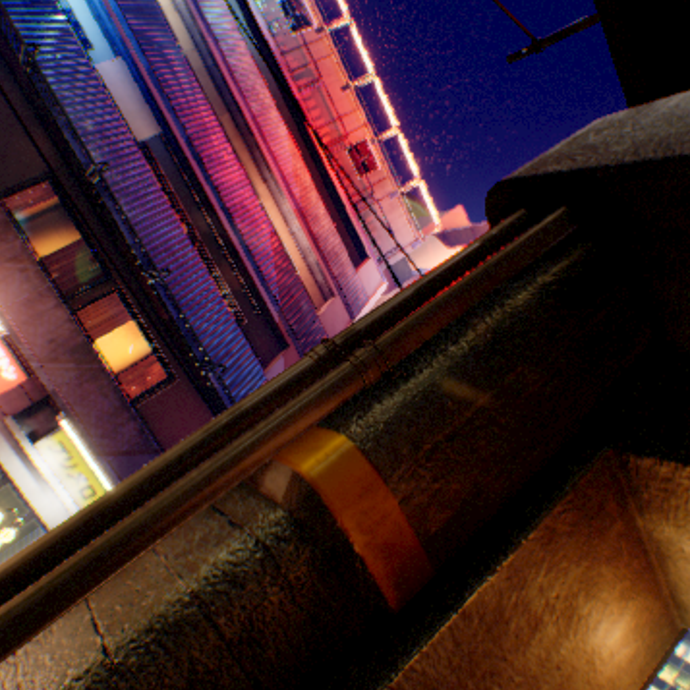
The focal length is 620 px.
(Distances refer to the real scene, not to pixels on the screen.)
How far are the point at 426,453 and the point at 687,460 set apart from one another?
143cm

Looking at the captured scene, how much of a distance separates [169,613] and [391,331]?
1.96 meters

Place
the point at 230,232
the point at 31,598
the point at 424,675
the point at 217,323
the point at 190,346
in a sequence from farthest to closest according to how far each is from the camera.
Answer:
1. the point at 230,232
2. the point at 217,323
3. the point at 190,346
4. the point at 424,675
5. the point at 31,598

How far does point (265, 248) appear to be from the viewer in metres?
18.7

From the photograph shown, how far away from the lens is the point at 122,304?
1590 cm

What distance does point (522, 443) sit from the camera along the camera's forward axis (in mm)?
3831

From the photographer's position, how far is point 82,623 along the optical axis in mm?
3227

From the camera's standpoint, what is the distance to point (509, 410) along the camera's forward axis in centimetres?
378

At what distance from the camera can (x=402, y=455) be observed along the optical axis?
11.3ft

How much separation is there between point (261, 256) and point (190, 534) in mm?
15435

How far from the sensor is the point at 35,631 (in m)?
2.90

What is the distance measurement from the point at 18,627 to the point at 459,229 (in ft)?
111

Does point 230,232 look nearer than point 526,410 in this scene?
No

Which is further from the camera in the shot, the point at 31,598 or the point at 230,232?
the point at 230,232

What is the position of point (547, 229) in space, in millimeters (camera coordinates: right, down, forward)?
(1491, -854, 4446)

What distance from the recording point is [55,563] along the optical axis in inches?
134

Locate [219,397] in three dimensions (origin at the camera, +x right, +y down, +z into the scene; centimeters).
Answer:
(-309, 127, 1554)

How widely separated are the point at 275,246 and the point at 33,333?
783 centimetres

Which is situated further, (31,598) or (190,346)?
(190,346)

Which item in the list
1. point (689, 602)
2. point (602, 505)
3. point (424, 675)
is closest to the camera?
point (424, 675)

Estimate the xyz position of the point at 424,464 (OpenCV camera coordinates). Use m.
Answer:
(0.45, 0.67, 3.48)

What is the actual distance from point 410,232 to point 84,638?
2496 cm

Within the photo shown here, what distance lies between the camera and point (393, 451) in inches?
135
